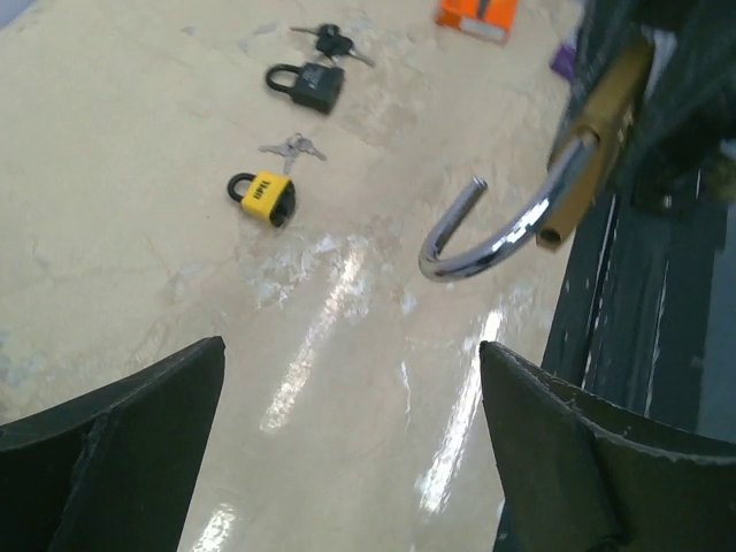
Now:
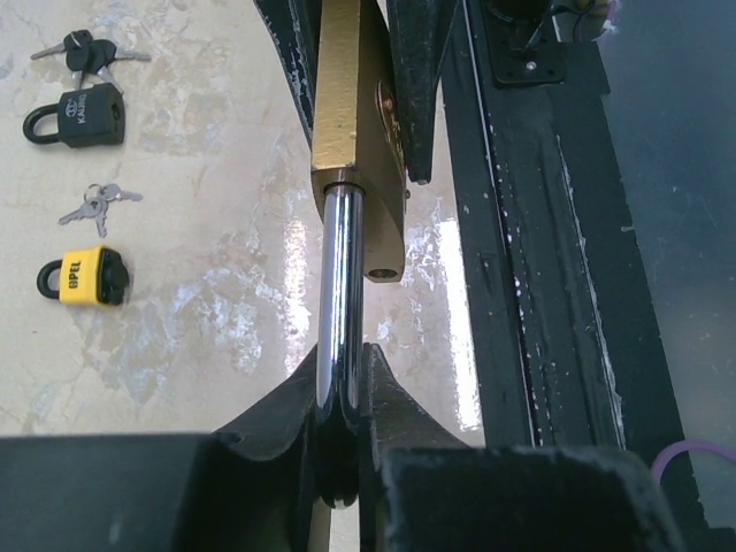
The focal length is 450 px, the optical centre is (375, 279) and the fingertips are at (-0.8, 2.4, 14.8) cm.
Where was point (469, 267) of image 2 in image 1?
[554, 329]
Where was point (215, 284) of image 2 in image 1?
[354, 247]
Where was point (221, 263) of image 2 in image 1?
[364, 234]
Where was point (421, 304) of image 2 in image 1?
[505, 339]
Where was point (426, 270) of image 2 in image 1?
[519, 315]
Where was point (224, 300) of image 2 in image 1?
[356, 262]
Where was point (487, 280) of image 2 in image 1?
[562, 346]
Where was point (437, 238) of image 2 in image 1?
[538, 295]
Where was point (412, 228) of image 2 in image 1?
[523, 278]
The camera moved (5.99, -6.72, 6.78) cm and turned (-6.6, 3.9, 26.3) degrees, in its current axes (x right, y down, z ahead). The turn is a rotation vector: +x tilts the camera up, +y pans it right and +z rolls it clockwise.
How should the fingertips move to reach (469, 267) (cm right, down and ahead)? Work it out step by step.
In image 1: (554, 329)
Lens distortion: small
With the camera's turn undone = (554, 329) rotated by (6.6, -3.9, -26.3) degrees = (513, 202)
Shift in y = 202 - 267 = -65 px
Pixels from centre = 202 - 279 = -77 px
Depth = (focal length × move down - pixels from centre × move ahead) / shift = (450 × (-6.72) - (-77) × 6.78) / (-65) = (-3024 - (-522.06)) / (-65) = -2501.94 / (-65) = 38.5 cm
Right of the camera = (x - centre x) × depth / focal length = (469 - 375) × 38.5 / 450 = 8.0 cm
Down from the camera = (y - centre y) × depth / focal length = (267 - 279) × 38.5 / 450 = -1.0 cm
From the fingertips = (right, down, depth) - fingertips = (8.0, -1.0, 38.5) - (-0.8, 2.4, 14.8) = (8.8, -3.4, 23.7) cm
Between the fingers? no
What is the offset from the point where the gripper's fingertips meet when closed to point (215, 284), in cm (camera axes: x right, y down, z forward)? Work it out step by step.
In image 1: (354, 247)
Lens distortion: small
With the camera's turn undone = (354, 247) rotated by (6.6, -3.9, -26.3) degrees = (300, 216)
Shift in x = 300 - 215 = 85 px
Pixels from centre = 300 - 375 = -75 px
Depth = (focal length × move right - pixels from centre × move ahead) / shift = (450 × 5.99 - (-75) × 6.78) / 85 = (2695.5 - (-508.5)) / 85 = 3204 / 85 = 37.7 cm
Right of the camera = (x - centre x) × depth / focal length = (215 - 375) × 37.7 / 450 = -13.4 cm
Down from the camera = (y - centre y) × depth / focal length = (284 - 279) × 37.7 / 450 = 0.4 cm
From the fingertips = (right, down, depth) - fingertips = (-13.4, 0.4, 37.7) - (-0.8, 2.4, 14.8) = (-12.6, -2.0, 22.9) cm
Between the fingers? no
